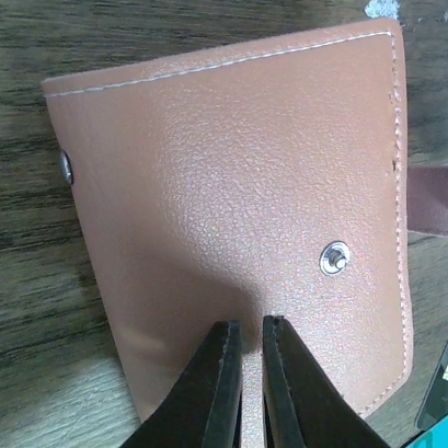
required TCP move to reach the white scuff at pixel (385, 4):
Right by 4.0 centimeters, then up by 6.8 centimeters, then forward by 6.8 centimeters.
